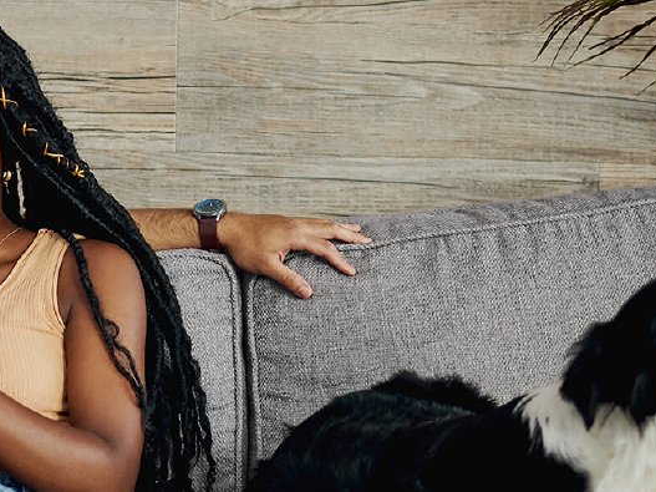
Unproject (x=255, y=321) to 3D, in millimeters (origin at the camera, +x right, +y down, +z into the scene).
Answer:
(-111, 116, 1400)

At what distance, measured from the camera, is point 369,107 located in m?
1.91

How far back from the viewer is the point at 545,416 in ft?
3.00

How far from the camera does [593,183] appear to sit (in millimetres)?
2035

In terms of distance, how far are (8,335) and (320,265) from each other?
1.66ft

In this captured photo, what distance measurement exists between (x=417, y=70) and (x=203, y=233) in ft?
2.26

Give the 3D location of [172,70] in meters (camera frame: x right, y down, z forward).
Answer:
(-0.31, -0.35, 1.81)

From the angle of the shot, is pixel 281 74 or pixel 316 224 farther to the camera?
pixel 281 74

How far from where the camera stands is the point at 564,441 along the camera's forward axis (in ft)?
2.93

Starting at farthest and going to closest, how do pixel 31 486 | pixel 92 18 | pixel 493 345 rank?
pixel 92 18 → pixel 493 345 → pixel 31 486

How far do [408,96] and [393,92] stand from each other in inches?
1.2

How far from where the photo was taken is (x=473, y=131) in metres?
1.96

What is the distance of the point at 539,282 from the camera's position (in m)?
1.38

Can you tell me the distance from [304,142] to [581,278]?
693 mm

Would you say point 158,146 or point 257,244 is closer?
point 257,244

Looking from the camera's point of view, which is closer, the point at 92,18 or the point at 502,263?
the point at 502,263

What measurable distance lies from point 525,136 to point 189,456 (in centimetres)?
108

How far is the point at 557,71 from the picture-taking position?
6.51 feet

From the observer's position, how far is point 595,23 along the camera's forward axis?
5.95ft

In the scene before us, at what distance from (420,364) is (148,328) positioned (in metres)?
0.38

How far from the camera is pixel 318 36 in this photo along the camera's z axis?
1.87m

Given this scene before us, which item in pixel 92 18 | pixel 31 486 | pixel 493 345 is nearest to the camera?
pixel 31 486

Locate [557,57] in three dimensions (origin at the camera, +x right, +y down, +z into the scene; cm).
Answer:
(46, -38, 198)
